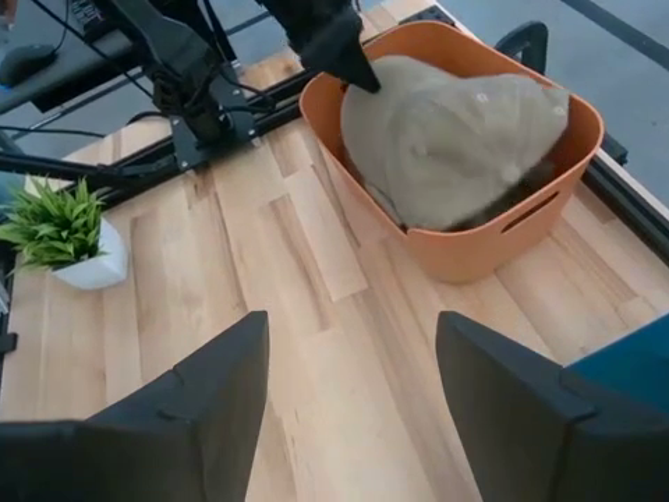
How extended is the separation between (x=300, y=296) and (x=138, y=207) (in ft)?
1.04

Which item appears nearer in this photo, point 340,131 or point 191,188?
point 340,131

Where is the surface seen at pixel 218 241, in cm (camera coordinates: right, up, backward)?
(-15.1, 1.2, -57.8)

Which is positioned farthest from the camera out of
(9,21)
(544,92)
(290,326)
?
(9,21)

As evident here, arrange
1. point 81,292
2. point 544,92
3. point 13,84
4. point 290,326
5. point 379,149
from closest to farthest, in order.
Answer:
1. point 544,92
2. point 379,149
3. point 290,326
4. point 81,292
5. point 13,84

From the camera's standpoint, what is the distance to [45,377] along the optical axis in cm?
53.3

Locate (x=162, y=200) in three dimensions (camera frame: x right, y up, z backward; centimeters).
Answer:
(-25.2, 7.4, -65.0)

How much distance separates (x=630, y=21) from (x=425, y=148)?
1847 millimetres

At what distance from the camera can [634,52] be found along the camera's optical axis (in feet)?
5.34

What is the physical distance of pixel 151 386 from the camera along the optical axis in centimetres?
6.6

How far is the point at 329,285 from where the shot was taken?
50.1cm

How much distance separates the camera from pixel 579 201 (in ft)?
1.57

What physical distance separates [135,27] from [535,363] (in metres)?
0.58

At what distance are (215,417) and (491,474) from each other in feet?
0.17

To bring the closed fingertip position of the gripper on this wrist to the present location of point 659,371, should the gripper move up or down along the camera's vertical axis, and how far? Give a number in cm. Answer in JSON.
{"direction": "down", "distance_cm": 7.7}

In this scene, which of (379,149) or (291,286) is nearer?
(379,149)

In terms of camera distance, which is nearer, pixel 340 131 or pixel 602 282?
pixel 602 282

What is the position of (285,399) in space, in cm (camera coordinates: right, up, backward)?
(-4.9, -14.6, -44.2)

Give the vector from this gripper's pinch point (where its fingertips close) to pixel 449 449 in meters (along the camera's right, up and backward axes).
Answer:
(0.090, -0.147, -0.272)

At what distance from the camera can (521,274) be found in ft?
1.48

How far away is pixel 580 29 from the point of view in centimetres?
176.5

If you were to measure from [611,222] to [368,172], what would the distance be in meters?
0.24

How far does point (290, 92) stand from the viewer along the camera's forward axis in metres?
0.69

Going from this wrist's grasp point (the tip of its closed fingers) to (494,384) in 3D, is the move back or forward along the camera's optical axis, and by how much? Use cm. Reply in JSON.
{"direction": "back", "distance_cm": 2.8}

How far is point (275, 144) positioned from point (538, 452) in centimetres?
62.1

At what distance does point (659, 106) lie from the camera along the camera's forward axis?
1478 mm

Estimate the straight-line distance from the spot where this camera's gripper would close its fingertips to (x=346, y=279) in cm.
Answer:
39.1
